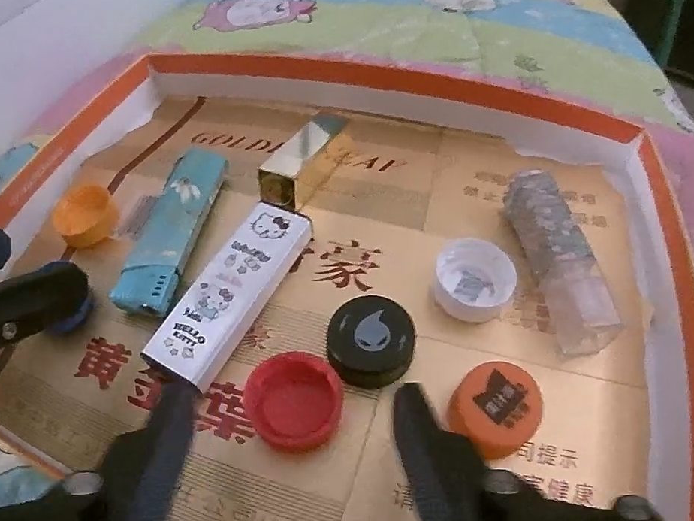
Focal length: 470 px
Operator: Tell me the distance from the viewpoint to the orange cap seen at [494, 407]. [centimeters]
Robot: ~12.6 centimeters
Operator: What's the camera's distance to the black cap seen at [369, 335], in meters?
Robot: ~0.145 meters
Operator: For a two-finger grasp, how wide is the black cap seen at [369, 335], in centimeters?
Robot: ~2.8 centimeters
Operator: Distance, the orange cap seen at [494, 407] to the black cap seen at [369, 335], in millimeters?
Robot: ~46 millimeters
